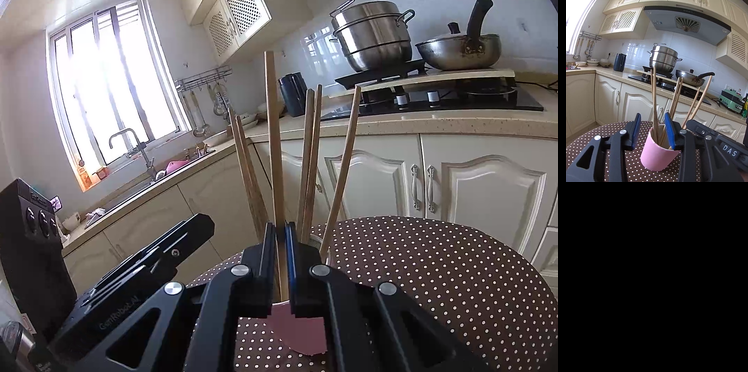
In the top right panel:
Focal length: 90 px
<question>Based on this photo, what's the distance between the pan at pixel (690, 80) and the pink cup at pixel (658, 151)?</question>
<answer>I get 65.4 cm.</answer>
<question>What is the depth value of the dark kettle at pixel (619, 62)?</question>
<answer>Maybe 92.8 cm.</answer>
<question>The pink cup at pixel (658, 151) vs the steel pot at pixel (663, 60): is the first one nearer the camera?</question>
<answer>Yep.</answer>
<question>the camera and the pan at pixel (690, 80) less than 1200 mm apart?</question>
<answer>Yep.</answer>
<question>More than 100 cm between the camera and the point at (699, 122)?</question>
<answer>Nope.</answer>
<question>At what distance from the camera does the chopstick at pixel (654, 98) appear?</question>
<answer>17.6 cm from the camera.</answer>
